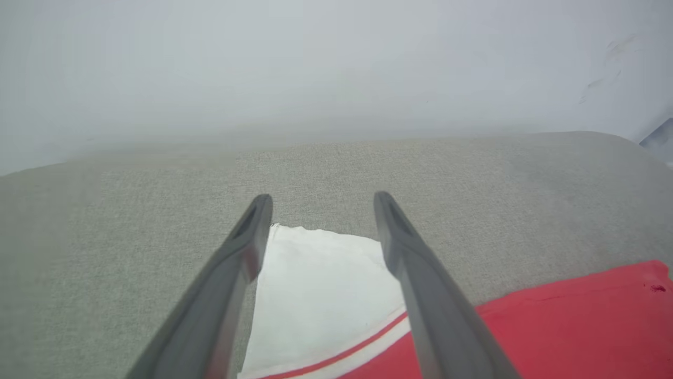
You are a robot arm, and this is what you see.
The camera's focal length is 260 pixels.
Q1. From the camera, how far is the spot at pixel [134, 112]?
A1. 440 millimeters.

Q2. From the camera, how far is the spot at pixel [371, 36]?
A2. 418 millimeters.

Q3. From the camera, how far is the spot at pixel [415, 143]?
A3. 398 millimeters.

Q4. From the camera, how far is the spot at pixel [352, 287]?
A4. 227 millimeters.

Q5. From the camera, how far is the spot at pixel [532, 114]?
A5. 627 millimeters.

